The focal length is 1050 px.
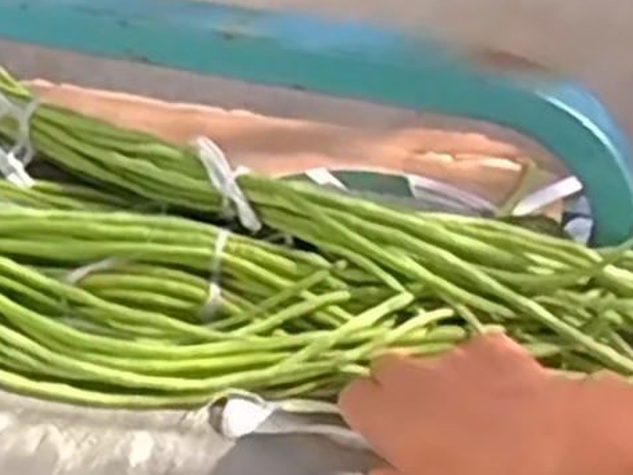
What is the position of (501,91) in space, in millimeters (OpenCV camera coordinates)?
(101, -81, 598)

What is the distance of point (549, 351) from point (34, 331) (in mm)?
283

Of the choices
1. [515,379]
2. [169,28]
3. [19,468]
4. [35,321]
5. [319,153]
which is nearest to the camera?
[515,379]

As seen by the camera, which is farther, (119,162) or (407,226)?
(119,162)

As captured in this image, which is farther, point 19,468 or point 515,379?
point 19,468

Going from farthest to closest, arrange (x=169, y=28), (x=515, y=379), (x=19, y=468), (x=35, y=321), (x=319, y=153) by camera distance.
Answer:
(x=319, y=153) > (x=169, y=28) > (x=35, y=321) > (x=19, y=468) > (x=515, y=379)

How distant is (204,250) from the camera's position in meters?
0.595

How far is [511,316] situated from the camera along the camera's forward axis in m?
0.577

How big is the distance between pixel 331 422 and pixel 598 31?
5.699ft

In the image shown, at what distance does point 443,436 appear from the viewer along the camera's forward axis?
447 mm

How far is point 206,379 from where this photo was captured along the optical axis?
1.795 feet

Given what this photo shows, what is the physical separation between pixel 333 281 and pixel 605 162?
173 millimetres

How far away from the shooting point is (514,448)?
0.416 metres

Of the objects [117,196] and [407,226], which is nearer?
[407,226]

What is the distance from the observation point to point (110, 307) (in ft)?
1.904

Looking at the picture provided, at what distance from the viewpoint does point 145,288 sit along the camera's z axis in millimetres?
595

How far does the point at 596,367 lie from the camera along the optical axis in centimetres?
59.7

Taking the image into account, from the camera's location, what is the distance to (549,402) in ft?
1.395

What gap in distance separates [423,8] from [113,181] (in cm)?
153.3

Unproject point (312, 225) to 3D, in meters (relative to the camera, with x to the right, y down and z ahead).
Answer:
(-0.003, -0.007, 0.595)

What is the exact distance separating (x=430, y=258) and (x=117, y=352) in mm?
178

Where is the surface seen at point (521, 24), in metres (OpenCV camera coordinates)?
(0.397, -0.416, 2.118)

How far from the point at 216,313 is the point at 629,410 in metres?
0.255
